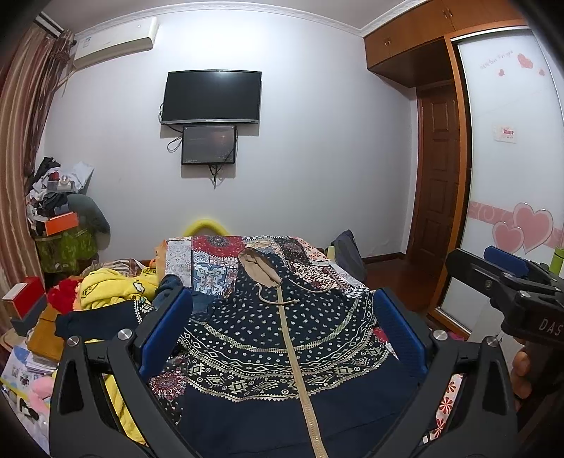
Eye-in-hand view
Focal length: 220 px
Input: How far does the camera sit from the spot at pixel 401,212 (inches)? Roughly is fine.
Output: ~84 inches
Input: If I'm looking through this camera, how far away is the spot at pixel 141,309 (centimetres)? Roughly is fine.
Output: ~45 centimetres
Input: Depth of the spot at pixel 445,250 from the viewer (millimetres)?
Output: ~1638 millimetres
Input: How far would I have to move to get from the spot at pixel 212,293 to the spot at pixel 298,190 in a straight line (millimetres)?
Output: ~1197 millimetres
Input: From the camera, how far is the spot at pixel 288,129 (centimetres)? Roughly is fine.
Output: ~156 centimetres
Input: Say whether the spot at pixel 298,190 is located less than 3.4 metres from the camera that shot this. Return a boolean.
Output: True
